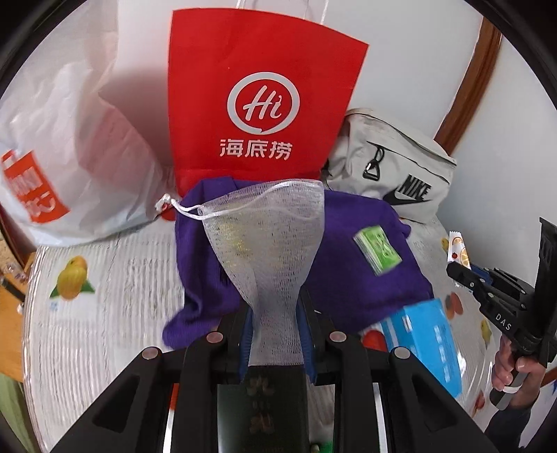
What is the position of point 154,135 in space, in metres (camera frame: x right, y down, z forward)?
(-0.205, -0.182, 0.290)

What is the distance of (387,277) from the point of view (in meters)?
0.30

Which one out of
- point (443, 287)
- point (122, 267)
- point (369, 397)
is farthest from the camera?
point (443, 287)

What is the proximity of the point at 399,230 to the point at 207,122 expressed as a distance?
0.34 metres

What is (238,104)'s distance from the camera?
0.676 feet

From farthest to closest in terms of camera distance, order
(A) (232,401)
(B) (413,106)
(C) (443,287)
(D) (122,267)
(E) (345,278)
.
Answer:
(B) (413,106) > (C) (443,287) > (E) (345,278) > (D) (122,267) > (A) (232,401)

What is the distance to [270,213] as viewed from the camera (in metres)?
0.12

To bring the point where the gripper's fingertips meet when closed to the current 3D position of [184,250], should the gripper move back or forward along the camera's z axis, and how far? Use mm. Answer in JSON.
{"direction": "forward", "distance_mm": 86}

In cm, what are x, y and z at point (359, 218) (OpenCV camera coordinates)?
(14.8, -4.1, 35.2)

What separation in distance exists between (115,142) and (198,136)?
10.5cm

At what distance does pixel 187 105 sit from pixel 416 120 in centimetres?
56.6

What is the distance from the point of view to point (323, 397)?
7.37 inches

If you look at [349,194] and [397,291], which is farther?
[349,194]

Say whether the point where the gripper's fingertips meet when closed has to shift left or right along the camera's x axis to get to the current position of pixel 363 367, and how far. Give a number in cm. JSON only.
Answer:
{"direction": "right", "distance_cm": 2.9}

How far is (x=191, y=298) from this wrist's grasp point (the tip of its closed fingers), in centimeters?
9.8

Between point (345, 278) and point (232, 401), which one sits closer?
point (232, 401)

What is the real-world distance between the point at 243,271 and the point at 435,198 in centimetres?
46.7

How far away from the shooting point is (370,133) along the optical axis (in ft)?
1.02

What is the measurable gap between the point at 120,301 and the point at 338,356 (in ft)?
0.79

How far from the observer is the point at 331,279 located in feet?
0.90

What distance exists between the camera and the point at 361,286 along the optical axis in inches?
10.94

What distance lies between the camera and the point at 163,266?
236mm

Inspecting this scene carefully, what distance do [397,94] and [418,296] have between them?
1.436 feet

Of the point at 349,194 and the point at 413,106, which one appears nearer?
the point at 349,194

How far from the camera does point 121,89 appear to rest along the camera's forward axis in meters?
0.20

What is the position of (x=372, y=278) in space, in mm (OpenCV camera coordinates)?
(145, 53, 290)

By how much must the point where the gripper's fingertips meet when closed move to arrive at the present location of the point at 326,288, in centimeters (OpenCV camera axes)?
(6.6, 2.5, 13.4)
